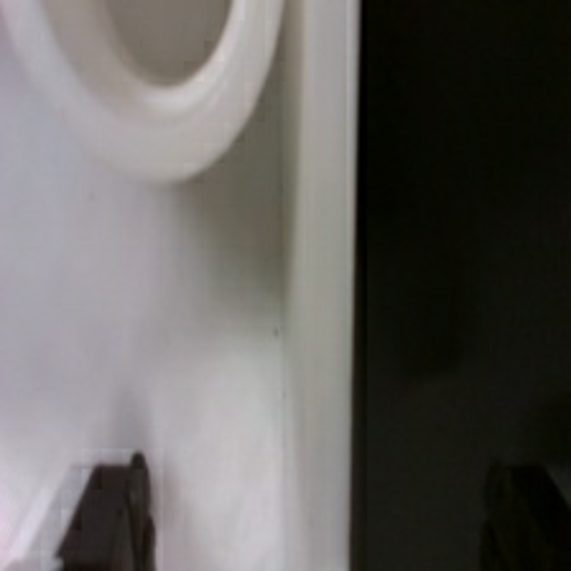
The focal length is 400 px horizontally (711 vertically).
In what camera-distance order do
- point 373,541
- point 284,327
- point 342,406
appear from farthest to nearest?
1. point 373,541
2. point 284,327
3. point 342,406

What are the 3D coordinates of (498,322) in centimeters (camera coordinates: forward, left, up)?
(9.9, -5.1, -0.6)

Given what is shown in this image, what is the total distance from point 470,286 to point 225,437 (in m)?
0.060

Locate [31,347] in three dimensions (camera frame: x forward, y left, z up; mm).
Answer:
(75, 48, -7)

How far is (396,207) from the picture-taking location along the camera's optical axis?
0.089 meters

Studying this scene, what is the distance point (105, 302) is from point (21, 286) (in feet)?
0.046

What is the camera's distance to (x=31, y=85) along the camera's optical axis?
67 millimetres

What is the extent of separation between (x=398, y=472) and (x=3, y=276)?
0.291 feet

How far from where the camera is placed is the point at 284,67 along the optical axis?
74 millimetres

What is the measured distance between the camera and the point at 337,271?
57 millimetres

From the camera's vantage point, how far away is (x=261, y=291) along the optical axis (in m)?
0.081

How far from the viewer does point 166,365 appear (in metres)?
0.080

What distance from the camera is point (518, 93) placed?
8.9cm

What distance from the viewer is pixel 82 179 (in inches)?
2.79

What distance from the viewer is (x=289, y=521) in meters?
0.092

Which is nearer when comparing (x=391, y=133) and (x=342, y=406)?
(x=342, y=406)

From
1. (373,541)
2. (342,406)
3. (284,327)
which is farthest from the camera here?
(373,541)

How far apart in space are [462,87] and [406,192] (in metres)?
0.017

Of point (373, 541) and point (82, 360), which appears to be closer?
point (82, 360)

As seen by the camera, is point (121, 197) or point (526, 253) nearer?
point (121, 197)

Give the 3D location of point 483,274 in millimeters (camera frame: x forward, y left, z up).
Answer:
(96, -46, 1)

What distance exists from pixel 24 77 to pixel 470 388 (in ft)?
0.333
